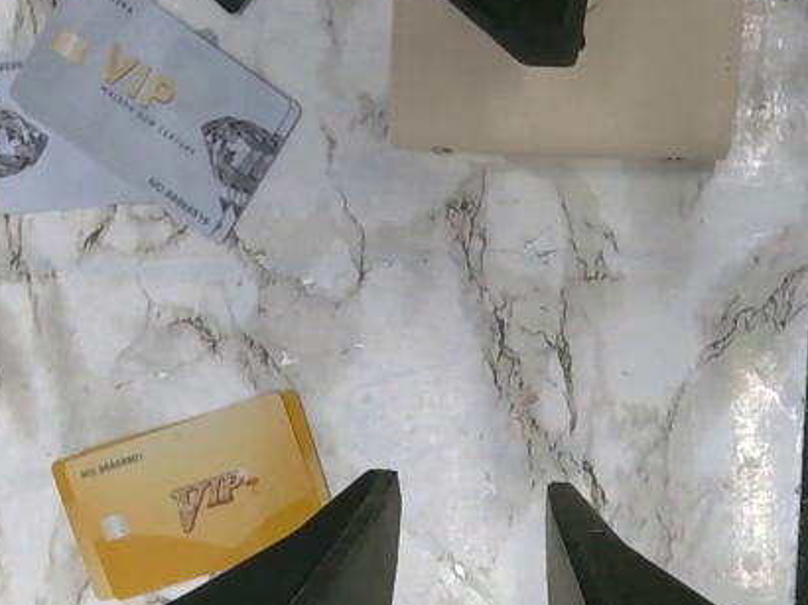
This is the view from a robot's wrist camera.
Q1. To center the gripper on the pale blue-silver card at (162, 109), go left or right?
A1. The answer is left.

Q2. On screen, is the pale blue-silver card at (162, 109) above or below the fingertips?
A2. In the image, the pale blue-silver card at (162, 109) is above the fingertips.

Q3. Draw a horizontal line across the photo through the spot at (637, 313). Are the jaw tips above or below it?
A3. The jaw tips appear below the spot at (637, 313) in the photo.

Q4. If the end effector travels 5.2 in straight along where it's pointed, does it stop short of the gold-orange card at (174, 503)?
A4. no

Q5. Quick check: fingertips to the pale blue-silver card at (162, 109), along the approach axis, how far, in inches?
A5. About 6.3 in along the axis.

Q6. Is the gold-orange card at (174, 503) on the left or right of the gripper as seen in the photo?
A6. Should be left.

